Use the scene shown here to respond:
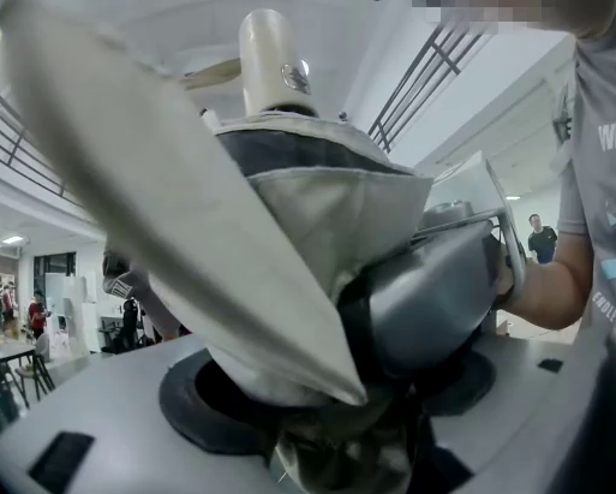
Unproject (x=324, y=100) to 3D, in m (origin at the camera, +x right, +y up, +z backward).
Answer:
(0.290, 3.227, -3.237)

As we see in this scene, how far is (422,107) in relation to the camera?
1.609 m

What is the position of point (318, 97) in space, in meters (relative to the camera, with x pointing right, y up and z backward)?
(0.151, 3.223, -3.171)

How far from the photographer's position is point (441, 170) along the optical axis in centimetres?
209.1

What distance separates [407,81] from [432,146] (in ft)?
4.032

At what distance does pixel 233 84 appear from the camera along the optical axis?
269.6cm

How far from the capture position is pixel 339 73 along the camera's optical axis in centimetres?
262.1

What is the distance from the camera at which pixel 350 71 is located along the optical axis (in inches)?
100.42

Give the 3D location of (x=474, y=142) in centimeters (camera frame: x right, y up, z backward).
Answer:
(200.1, 125.0, -141.9)

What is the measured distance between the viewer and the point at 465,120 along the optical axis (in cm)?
109.8

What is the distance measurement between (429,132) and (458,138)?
14.10 inches

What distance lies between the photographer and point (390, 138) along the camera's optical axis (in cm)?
232.2

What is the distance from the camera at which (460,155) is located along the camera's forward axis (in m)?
1.722

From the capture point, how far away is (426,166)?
6.464 feet
